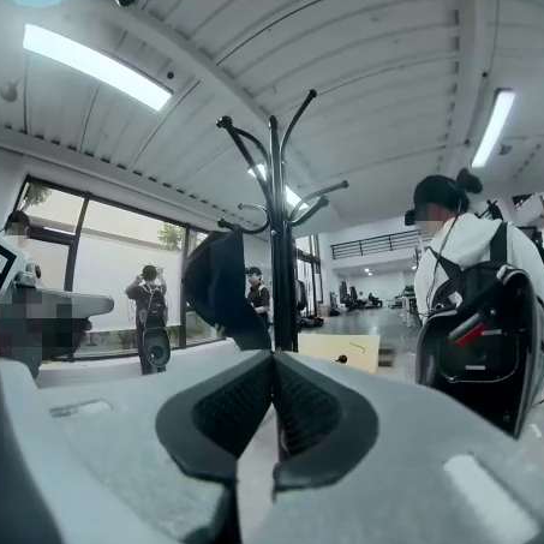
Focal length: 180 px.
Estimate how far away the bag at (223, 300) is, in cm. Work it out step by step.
Real size ≈ 19.3 cm
Opposite edges: (207, 237), (233, 339)
Apparent size = √((233 − 207)² + (339 − 237)²) = 105 px
Distance = focal length × real size ÷ apparent size = 180 × 19.3 ÷ 105 = 33.1 cm
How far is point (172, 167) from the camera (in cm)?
204.4
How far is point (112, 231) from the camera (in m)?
2.062
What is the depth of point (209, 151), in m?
1.885
